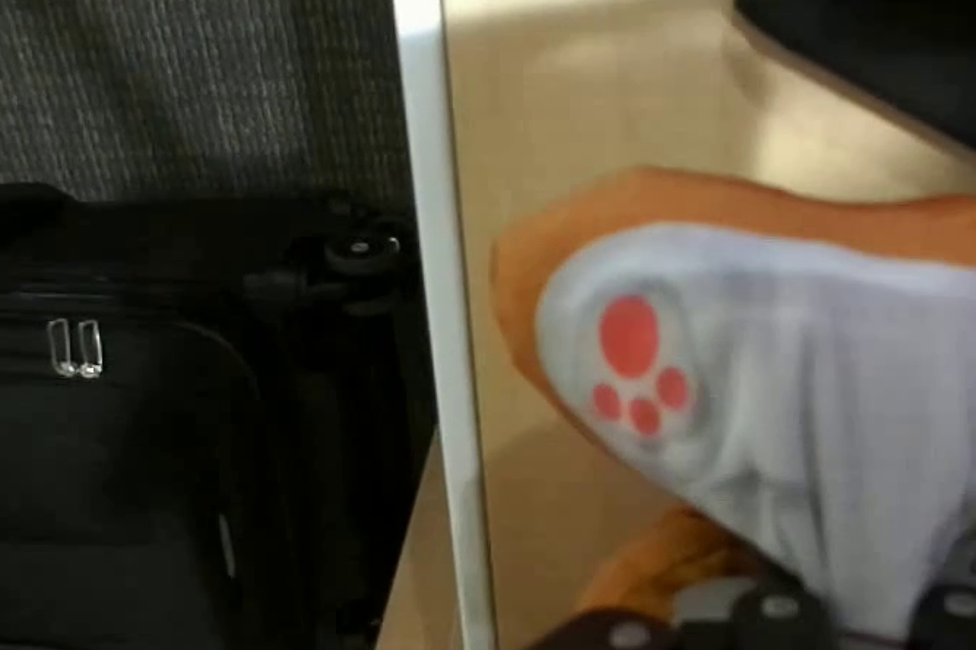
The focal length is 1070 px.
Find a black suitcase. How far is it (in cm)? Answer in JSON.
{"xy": [48, 434], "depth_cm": 73.9}
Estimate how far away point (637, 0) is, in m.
0.193
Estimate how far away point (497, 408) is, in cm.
23.2
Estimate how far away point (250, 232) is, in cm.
79.4
